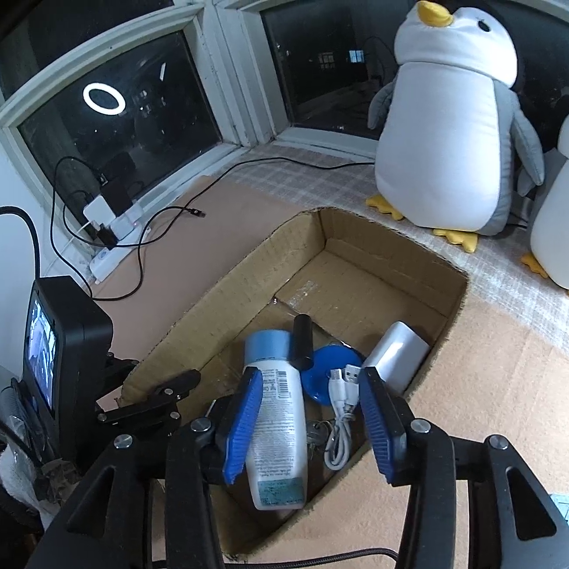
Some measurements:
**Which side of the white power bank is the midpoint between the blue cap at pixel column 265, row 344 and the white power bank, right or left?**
left

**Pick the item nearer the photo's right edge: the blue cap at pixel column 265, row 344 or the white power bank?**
the white power bank

